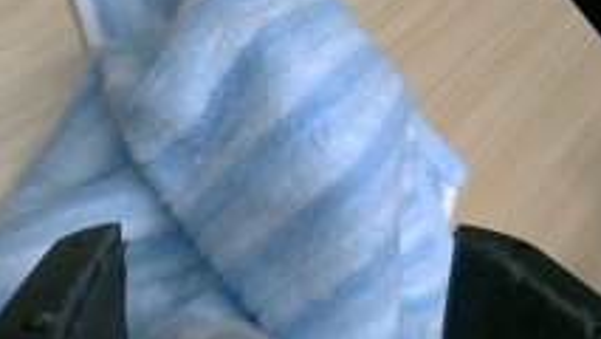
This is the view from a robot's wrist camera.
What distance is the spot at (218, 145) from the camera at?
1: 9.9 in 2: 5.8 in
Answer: 2
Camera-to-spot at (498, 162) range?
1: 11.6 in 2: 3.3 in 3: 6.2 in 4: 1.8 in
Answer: 1
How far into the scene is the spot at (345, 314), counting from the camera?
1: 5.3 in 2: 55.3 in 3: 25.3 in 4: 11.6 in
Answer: 1
